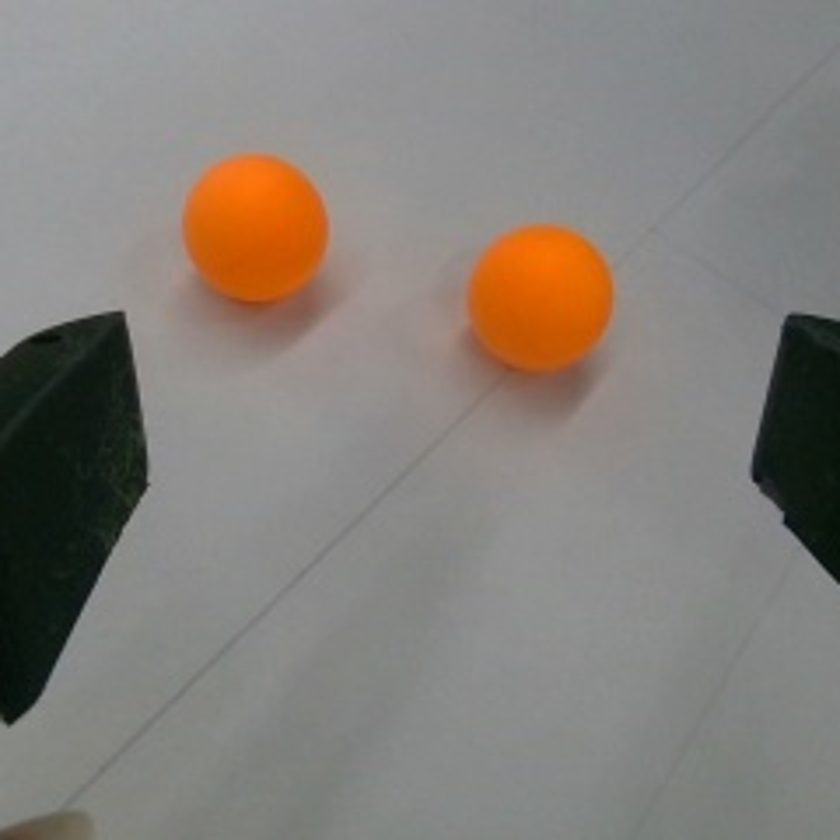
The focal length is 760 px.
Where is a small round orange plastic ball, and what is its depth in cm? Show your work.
Pixel: (257, 225)
Opposite edges: (183, 227), (327, 227)
Span in the image = 327 - 183 = 144 px
Real span ≈ 3.8 cm
Distance from the camera = focal length × real span / span in the image = 760 × 3.8 / 144 = 20.1 cm
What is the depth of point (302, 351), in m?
0.216
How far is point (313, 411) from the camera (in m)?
0.206
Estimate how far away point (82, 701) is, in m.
0.159
